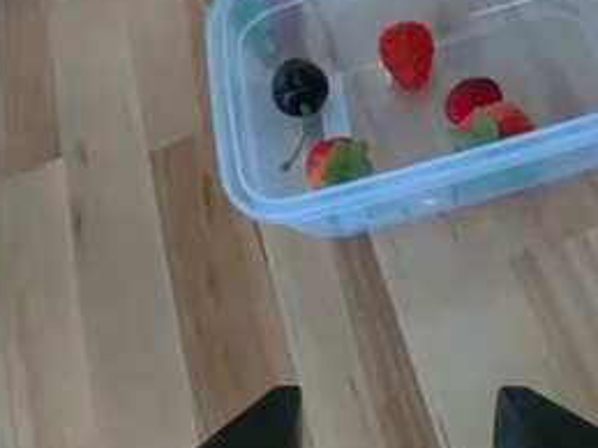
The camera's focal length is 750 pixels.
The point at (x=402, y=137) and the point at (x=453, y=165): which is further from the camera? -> The point at (x=402, y=137).
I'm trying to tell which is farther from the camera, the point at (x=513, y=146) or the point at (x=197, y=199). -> The point at (x=197, y=199).
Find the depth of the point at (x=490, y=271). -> 0.280 m.
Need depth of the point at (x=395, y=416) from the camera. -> 0.265 m.
